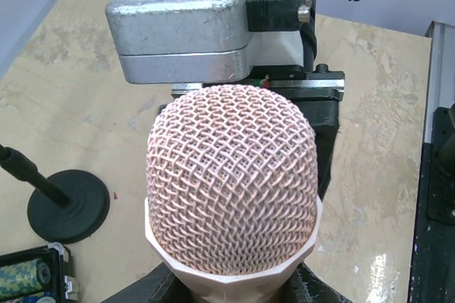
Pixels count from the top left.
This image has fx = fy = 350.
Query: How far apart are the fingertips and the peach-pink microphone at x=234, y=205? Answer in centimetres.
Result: 7.4
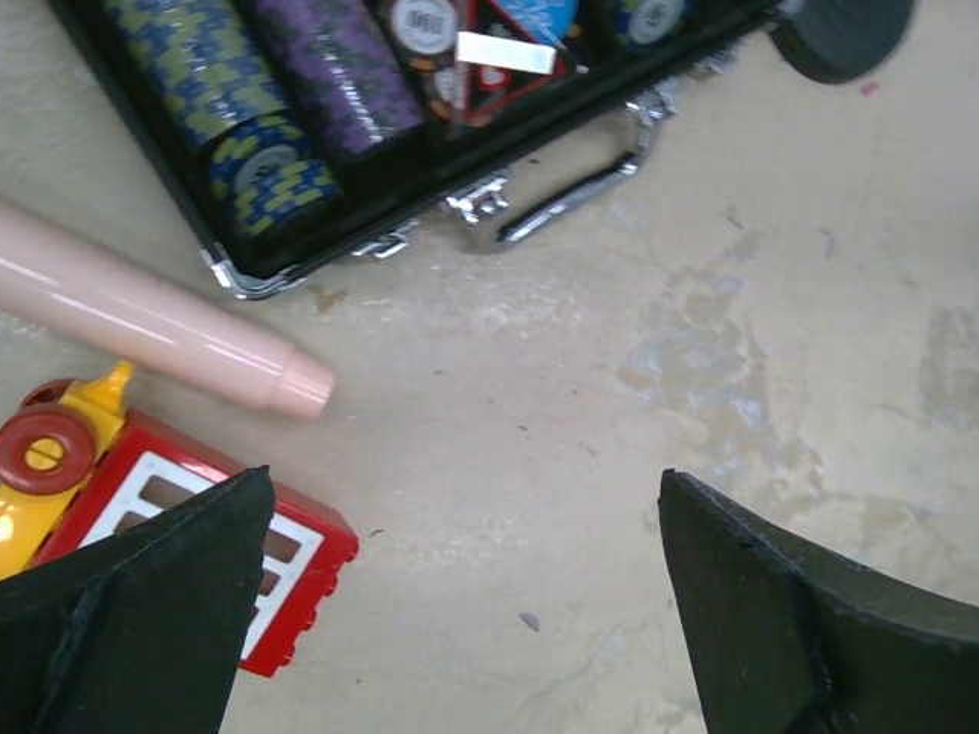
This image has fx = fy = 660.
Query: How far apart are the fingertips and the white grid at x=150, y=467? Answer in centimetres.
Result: 13.3
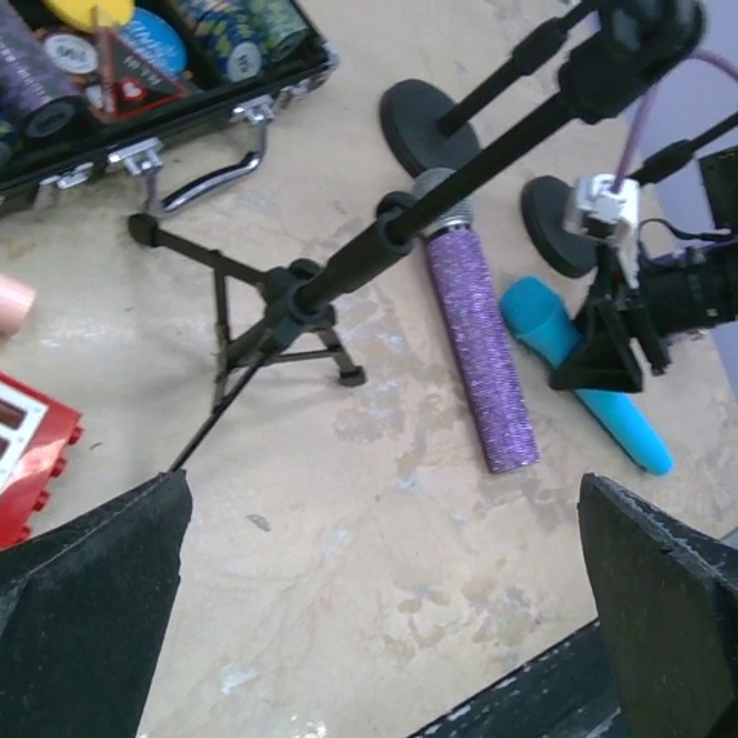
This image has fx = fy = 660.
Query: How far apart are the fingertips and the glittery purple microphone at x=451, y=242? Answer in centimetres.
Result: 37.3
